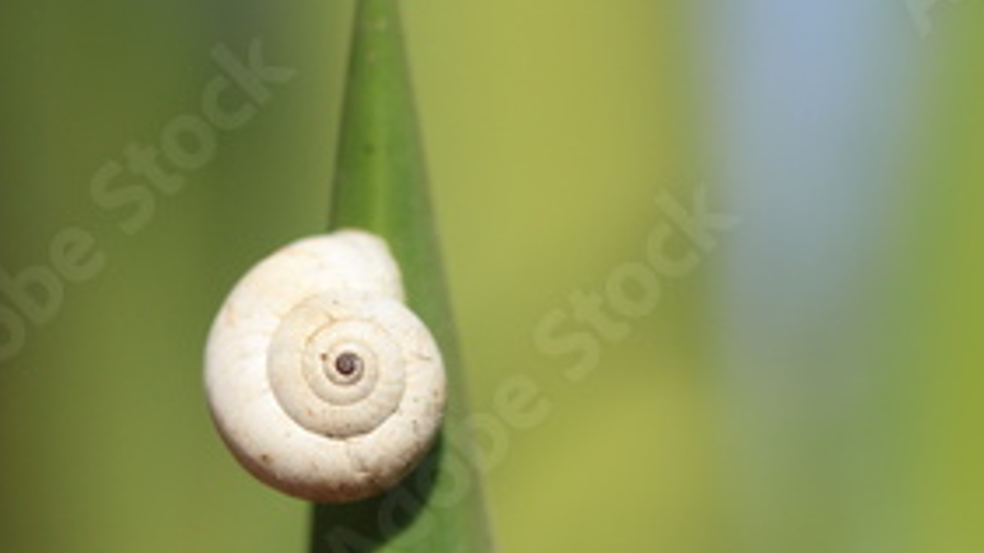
Prompt: More than 0.03 meters wide: is that true of the white snail shell @ 323,369?
Response: No

